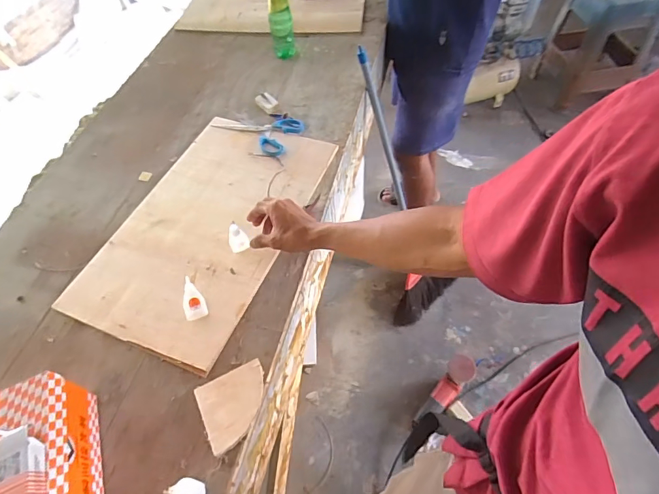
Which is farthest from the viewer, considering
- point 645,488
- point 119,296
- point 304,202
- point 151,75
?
point 151,75

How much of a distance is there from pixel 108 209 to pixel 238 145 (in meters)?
0.28

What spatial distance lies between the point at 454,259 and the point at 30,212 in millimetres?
788

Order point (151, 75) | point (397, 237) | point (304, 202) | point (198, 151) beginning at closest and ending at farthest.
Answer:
point (397, 237) → point (304, 202) → point (198, 151) → point (151, 75)

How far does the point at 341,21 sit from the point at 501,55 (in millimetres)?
992

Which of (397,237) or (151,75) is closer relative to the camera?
(397,237)

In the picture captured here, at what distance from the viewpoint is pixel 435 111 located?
120.2 cm

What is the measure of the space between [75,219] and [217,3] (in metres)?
0.80

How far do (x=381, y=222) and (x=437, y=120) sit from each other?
2.651 ft

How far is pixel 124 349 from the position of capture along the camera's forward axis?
25.51 inches

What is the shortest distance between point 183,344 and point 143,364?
6.4 cm

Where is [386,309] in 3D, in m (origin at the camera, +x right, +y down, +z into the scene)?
(0.205, 0.226, 1.517)

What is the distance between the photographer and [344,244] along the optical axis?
1.929 feet

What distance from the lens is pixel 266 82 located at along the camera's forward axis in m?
1.01

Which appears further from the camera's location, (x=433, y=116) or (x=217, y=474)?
(x=433, y=116)

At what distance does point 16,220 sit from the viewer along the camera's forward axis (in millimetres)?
789

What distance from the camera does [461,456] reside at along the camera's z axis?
1.668ft

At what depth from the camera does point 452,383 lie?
1.28 meters

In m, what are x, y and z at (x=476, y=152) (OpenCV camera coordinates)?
(0.636, -0.408, 1.809)

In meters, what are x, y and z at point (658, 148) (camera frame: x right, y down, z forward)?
(0.158, -0.047, 0.201)

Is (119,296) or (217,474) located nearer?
(217,474)

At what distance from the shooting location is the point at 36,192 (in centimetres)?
82.7

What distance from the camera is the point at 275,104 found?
941 mm
